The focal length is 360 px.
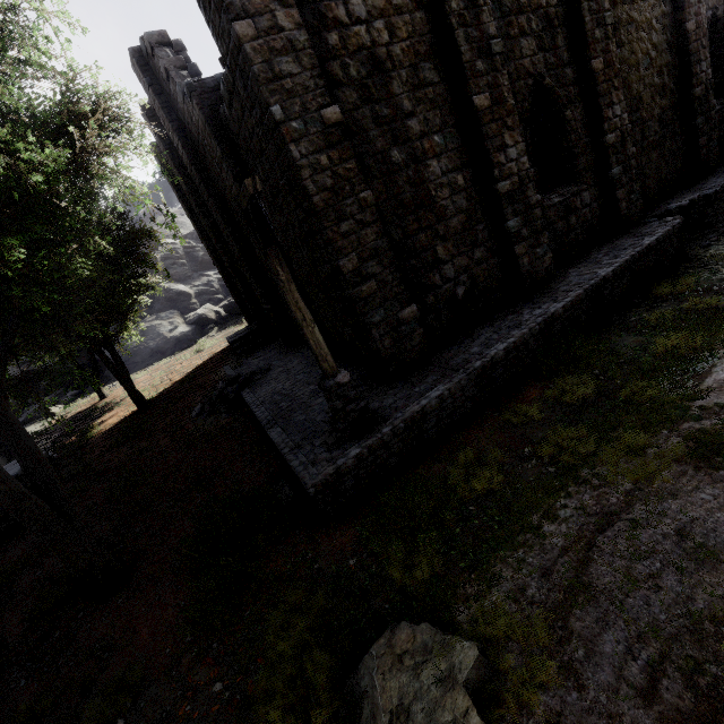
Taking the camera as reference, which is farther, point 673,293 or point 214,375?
point 214,375

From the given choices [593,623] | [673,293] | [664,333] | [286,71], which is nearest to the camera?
[593,623]

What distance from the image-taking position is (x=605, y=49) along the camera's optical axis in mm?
10281

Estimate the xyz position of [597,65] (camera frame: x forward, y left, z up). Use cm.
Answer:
(1015, -661, 832)

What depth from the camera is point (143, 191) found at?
24.2ft

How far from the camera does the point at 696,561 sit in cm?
362

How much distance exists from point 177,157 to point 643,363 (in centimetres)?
2122

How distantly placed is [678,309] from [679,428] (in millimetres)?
4059

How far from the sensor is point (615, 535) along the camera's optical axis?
414cm

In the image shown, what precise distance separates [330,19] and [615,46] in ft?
29.3

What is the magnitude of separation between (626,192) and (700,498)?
36.0 ft

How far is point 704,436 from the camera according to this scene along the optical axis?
4.86 m

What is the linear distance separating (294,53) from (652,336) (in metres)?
9.03

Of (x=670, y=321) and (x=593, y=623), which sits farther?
(x=670, y=321)

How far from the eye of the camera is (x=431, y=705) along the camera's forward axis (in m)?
3.25

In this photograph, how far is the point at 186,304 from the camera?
33281 millimetres

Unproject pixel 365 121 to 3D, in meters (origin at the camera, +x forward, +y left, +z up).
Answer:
(7.77, -0.08, 5.16)

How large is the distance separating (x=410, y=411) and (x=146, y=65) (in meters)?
16.8

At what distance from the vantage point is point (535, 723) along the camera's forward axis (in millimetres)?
3045

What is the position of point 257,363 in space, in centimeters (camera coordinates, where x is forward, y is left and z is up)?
(1733, 501, -8)

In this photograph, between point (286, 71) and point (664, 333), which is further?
point (664, 333)

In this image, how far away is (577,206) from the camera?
36.0ft

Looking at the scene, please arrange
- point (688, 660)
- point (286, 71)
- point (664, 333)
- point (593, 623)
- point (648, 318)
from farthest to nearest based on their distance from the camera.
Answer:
point (648, 318), point (664, 333), point (286, 71), point (593, 623), point (688, 660)
